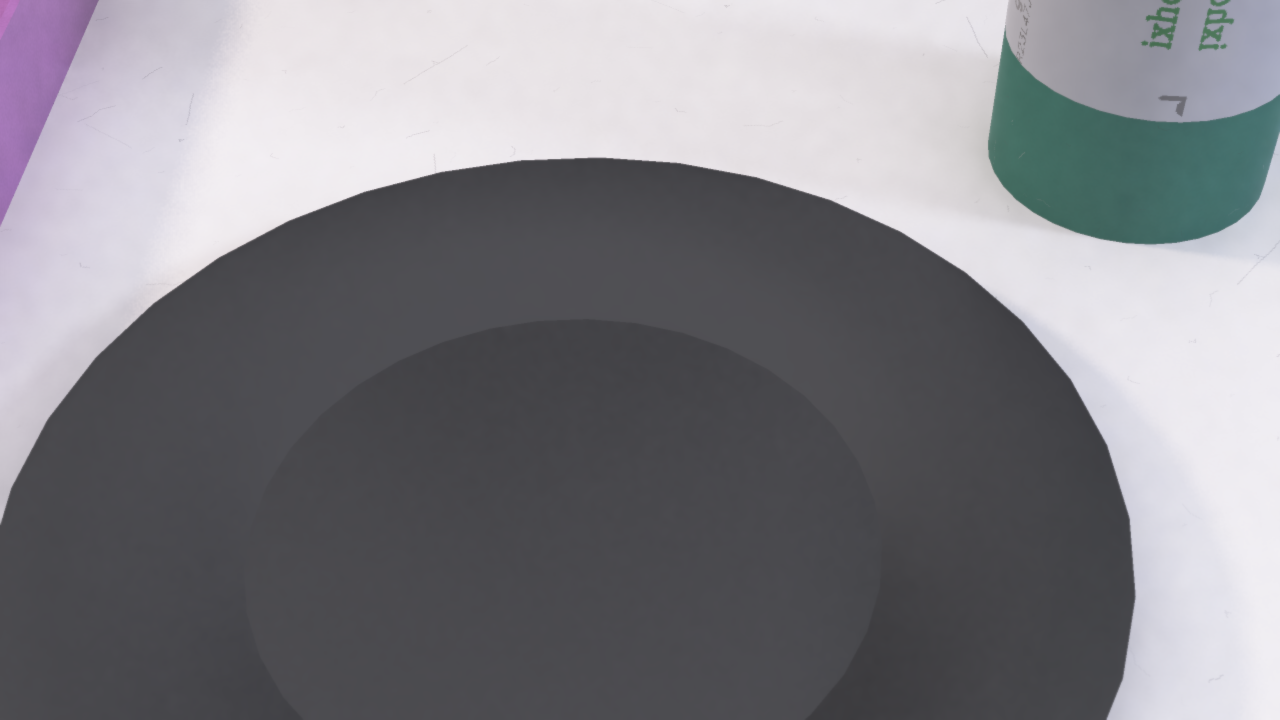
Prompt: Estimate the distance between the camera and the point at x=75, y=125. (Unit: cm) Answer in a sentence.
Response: The camera is 51.0 cm from the point at x=75, y=125.

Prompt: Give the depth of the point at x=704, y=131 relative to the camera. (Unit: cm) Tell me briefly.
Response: Roughly 50.2 cm from the viewpoint.

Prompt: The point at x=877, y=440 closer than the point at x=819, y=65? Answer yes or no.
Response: Yes

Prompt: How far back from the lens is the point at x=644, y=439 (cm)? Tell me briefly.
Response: About 41.0 cm from the camera.

